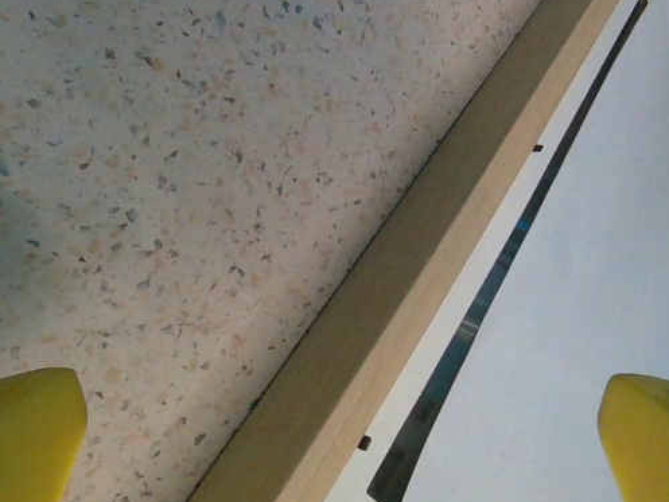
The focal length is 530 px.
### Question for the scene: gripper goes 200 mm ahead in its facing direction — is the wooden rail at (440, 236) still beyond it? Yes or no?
No

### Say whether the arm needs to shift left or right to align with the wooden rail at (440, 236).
Confirmed: right.

